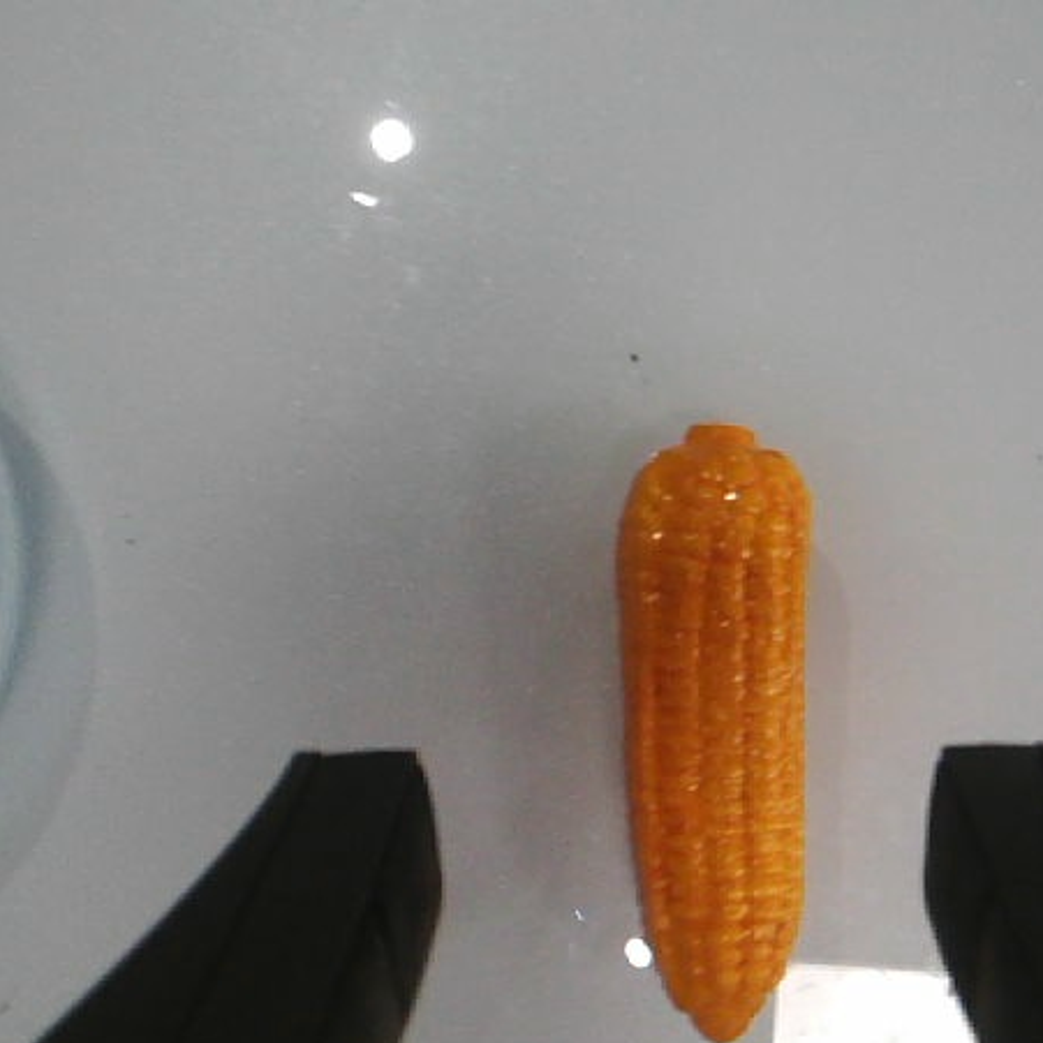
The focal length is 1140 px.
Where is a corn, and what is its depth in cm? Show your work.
Position in the image: (715, 526)
Edges: (713, 426), (713, 1039)
Size in pixels = 1039 - 426 = 613 px
Physical size ~ 13.8 cm
Depth = focal length * physical size / size in pixels = 1140 * 13.8 / 613 = 25.7 cm
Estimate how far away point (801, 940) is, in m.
0.28
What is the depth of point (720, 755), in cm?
24.9
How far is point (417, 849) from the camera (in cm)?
10.7
